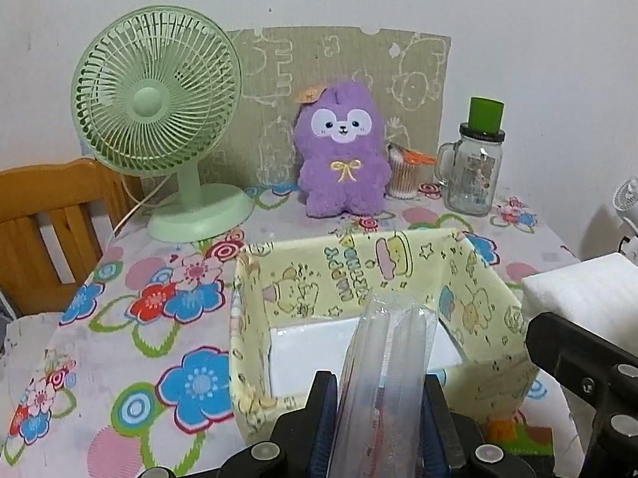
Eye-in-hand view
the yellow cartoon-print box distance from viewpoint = 13.0 in
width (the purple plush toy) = 5.2 in
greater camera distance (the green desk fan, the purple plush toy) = the purple plush toy
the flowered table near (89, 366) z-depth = 11.2 in
